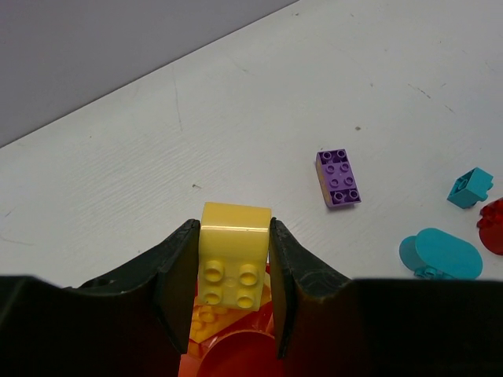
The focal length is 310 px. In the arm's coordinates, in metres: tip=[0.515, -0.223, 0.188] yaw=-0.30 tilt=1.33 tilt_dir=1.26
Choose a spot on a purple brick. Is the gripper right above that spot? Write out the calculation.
Purple brick: at (335, 177)
Where the gripper would land: (234, 226)
Offset right in the image: about 0.104 m
Offset up in the image: about 0.106 m
Image right, in the arm's axes = (cos(yaw), sin(yaw)) = (cos(-0.30), sin(-0.30)) = (0.955, -0.296)
Image up, in the arm's axes = (-sin(yaw), cos(yaw)) = (0.296, 0.955)
Move = offset right * image right + offset up * image up = 0.104 * (0.955, -0.296) + 0.106 * (0.296, 0.955) = (0.131, 0.070) m
Target = tip + move = (0.515, -0.223) + (0.131, 0.070) = (0.646, -0.153) m
Distance to move = sqrt(0.131^2 + 0.070^2) = 0.149 m
Lined up (within 0.02 m)? 0.149 >= 0.02, so no
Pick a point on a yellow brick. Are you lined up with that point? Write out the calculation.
Yellow brick: at (234, 231)
Where the gripper would land: (234, 226)
Offset right in the image: about 0.000 m
Offset up in the image: about -0.006 m
Image right, in the arm's axes = (cos(yaw), sin(yaw)) = (cos(-0.30), sin(-0.30)) = (0.955, -0.296)
Image up, in the arm's axes = (-sin(yaw), cos(yaw)) = (0.296, 0.955)
Move = offset right * image right + offset up * image up = 0.000 * (0.955, -0.296) + (-0.006) * (0.296, 0.955) = (-0.002, -0.006) m
Target = tip + move = (0.515, -0.223) + (-0.002, -0.006) = (0.513, -0.229) m
Distance to move = sqrt((-0.002)^2 + (-0.006)^2) = 0.006 m
Lined up (within 0.02 m)? 0.006 < 0.02, so yes
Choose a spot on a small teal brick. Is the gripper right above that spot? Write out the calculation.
Small teal brick: at (470, 188)
Where the gripper would land: (234, 226)
Offset right in the image: about 0.239 m
Offset up in the image: about 0.089 m
Image right, in the arm's axes = (cos(yaw), sin(yaw)) = (cos(-0.30), sin(-0.30)) = (0.955, -0.296)
Image up, in the arm's axes = (-sin(yaw), cos(yaw)) = (0.296, 0.955)
Move = offset right * image right + offset up * image up = 0.239 * (0.955, -0.296) + 0.089 * (0.296, 0.955) = (0.255, 0.014) m
Target = tip + move = (0.515, -0.223) + (0.255, 0.014) = (0.770, -0.209) m
Distance to move = sqrt(0.255^2 + 0.014^2) = 0.255 m
Lined up (within 0.02 m)? 0.255 >= 0.02, so no
